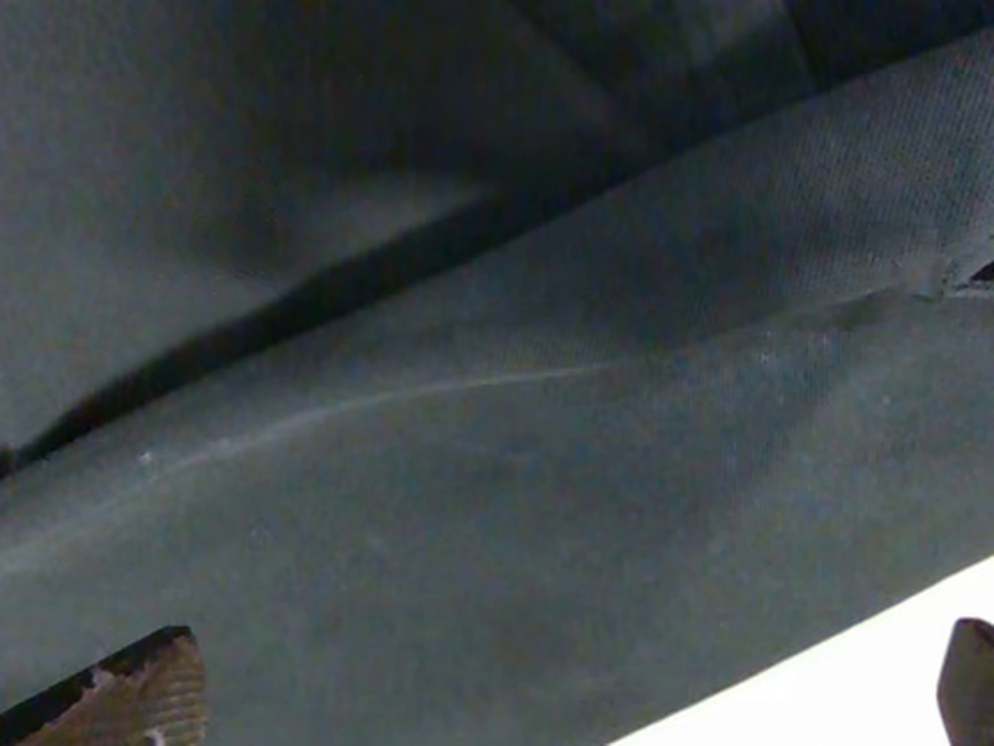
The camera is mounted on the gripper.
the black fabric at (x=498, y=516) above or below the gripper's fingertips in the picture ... Above
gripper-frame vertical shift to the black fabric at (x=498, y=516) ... Down 0.022 meters
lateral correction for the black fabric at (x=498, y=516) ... Left
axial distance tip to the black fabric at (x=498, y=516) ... 0.073 meters
